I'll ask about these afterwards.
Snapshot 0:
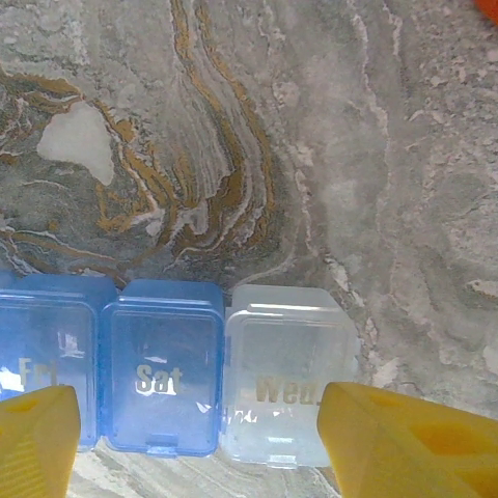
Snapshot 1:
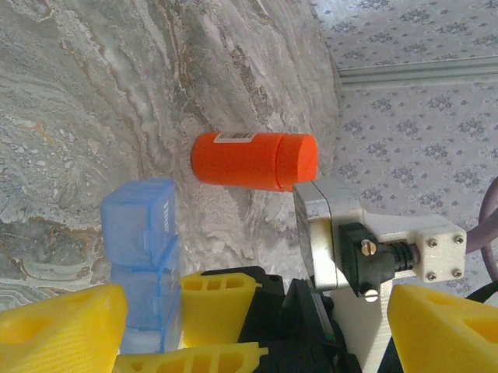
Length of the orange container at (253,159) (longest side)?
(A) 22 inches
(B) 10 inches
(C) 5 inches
(C)
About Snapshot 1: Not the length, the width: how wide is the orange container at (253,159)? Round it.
2 inches
